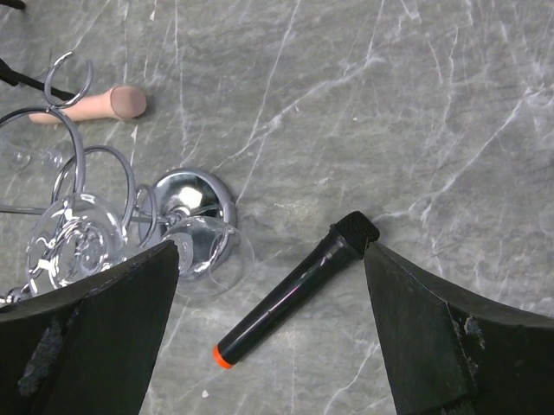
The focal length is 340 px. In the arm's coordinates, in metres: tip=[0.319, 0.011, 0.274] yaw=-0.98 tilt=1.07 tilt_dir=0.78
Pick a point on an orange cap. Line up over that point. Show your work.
Orange cap: at (218, 358)
Where the gripper would land: (351, 255)
Offset right in the picture ≈ -0.161 m
Offset up in the picture ≈ -0.117 m
Picture right, in the arm's axes = (cos(yaw), sin(yaw)) = (cos(-0.98), sin(-0.98)) = (0.557, -0.830)
Picture up, in the arm's axes = (-sin(yaw), cos(yaw)) = (0.830, 0.557)
Move = offset right × picture right + offset up × picture up = -0.161 × (0.557, -0.830) + (-0.117) × (0.830, 0.557) = (-0.187, 0.068) m
New position = tip + move = (0.319, 0.011) + (-0.187, 0.068) = (0.132, 0.079) m
Distance to move = √((-0.187)² + 0.068²) = 0.199 m
Lined up before moving (within 0.02 m)? 0.199 ≥ 0.02, so no
